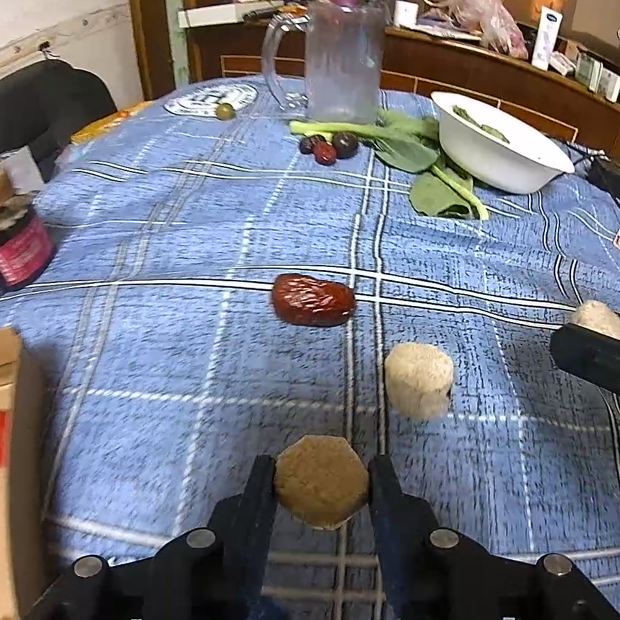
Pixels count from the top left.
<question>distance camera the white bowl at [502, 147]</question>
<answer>approximately 24.5 cm</answer>
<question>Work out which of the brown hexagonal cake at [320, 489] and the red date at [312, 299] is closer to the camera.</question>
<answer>the brown hexagonal cake</answer>
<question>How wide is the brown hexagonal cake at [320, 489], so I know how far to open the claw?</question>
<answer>approximately 2.7 cm</answer>
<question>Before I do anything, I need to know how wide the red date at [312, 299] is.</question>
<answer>approximately 2.5 cm</answer>
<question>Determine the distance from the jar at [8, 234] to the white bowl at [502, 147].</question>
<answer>approximately 37.5 cm</answer>
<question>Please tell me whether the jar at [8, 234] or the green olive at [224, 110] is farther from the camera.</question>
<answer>the green olive</answer>
